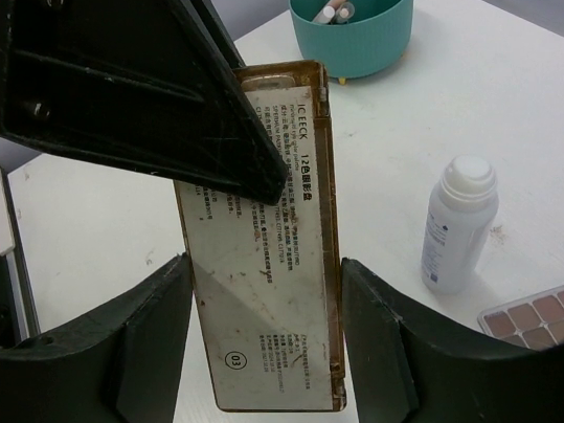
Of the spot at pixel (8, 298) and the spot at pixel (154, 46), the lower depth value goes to the spot at pixel (154, 46).
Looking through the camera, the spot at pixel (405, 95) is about 0.506 m away.
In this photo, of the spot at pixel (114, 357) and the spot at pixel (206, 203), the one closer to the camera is the spot at pixel (114, 357).
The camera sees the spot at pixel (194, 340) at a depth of 0.393 m.
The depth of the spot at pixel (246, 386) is 0.152 m.
